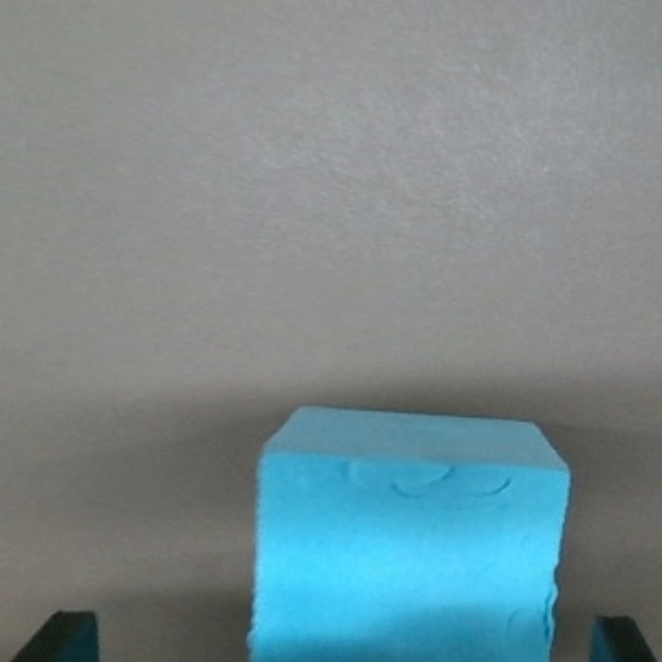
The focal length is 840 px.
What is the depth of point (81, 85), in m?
0.217
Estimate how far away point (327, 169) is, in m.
0.216
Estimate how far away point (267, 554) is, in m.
0.164
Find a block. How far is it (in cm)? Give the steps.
Pixel: (409, 526)
Opposite edges: (256, 575), (554, 596)
Span in pixels = √((554 − 256)² + (596 − 575)²) = 299 px
Physical span ≈ 5.9 cm
Depth = focal length × physical span / span in pixels = 840 × 5.9 / 299 = 16.6 cm
